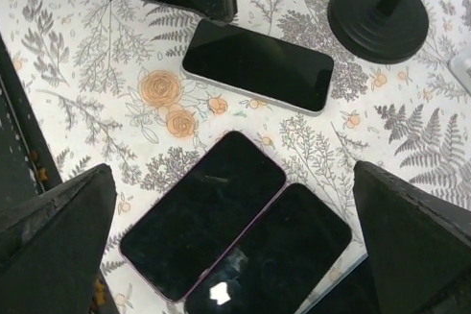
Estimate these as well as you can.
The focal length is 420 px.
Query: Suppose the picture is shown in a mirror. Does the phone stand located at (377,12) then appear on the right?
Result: no
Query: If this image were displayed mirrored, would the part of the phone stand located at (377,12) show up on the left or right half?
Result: left
